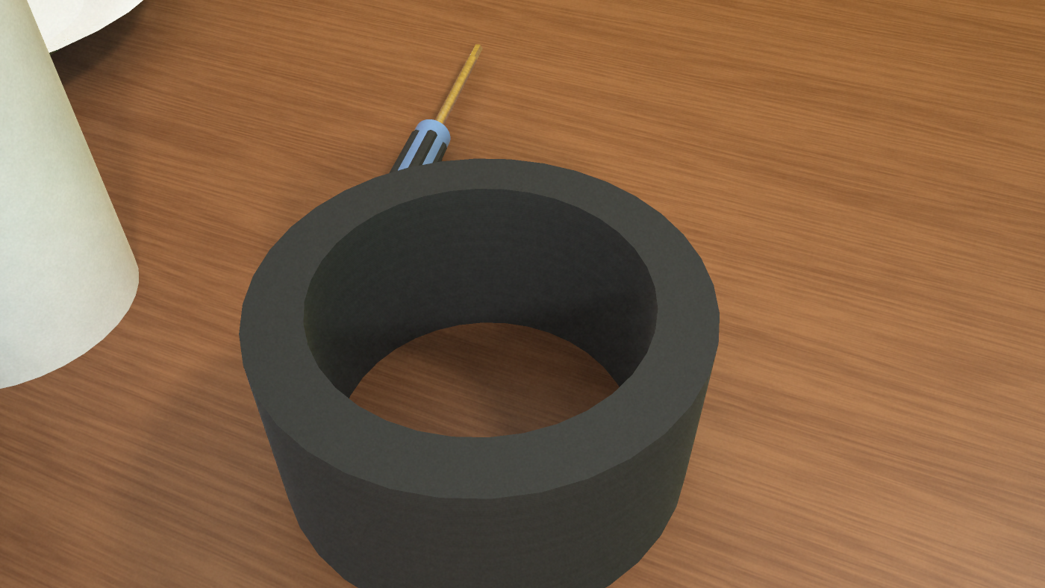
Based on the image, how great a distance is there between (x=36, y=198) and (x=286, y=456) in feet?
0.322

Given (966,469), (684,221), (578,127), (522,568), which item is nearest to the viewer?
(522,568)

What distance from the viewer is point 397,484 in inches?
5.79

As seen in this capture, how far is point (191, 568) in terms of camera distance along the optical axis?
187mm

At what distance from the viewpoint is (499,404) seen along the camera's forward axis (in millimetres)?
221

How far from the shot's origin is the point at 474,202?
212mm

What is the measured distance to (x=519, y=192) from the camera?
0.685 ft

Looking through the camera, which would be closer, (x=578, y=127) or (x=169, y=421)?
(x=169, y=421)

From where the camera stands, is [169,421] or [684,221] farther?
[684,221]

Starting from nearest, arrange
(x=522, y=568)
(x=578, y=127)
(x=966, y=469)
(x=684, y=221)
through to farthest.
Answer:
(x=522, y=568), (x=966, y=469), (x=684, y=221), (x=578, y=127)

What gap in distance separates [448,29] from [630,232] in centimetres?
21.2

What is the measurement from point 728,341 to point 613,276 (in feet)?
0.166

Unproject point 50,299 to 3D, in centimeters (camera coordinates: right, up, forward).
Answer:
(-12.2, -0.1, 21.7)

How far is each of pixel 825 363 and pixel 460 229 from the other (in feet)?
0.352

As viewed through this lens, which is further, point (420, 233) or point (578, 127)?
point (578, 127)

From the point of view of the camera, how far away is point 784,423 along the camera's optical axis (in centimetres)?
21.7

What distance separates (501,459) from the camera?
5.95 inches

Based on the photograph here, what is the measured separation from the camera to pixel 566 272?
220 millimetres

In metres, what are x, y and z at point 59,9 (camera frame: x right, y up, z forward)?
(-0.207, 0.127, 0.375)

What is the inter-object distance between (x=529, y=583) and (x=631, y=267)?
0.075 metres

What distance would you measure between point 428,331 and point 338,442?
8.7 cm

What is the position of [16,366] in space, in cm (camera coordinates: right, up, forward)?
(-13.3, -1.9, 22.1)

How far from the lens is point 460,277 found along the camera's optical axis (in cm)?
22.9
